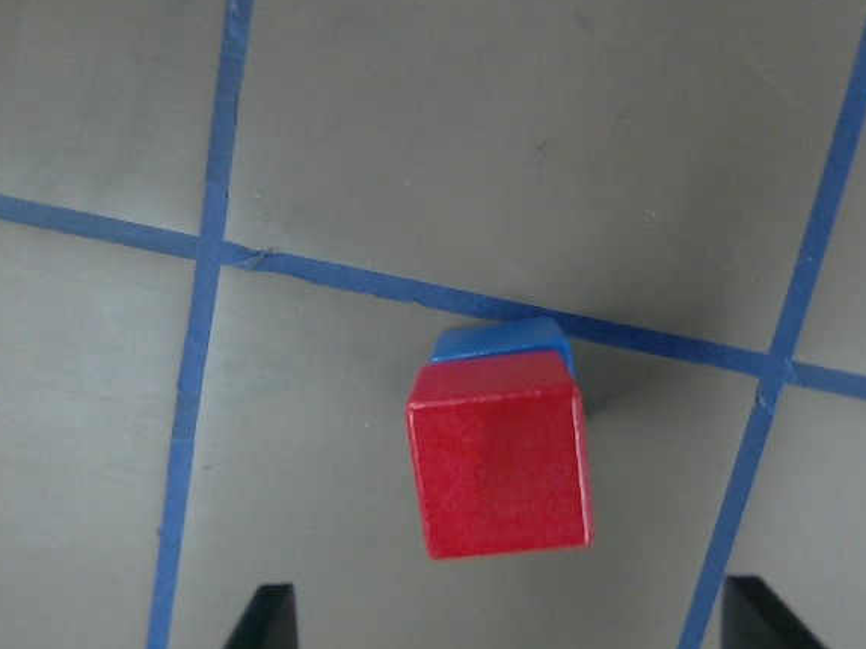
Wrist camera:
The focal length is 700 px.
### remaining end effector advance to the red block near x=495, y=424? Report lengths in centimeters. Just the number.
4.1

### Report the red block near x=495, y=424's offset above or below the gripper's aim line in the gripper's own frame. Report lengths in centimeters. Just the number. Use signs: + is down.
-3.0

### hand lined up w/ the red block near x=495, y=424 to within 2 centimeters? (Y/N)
N

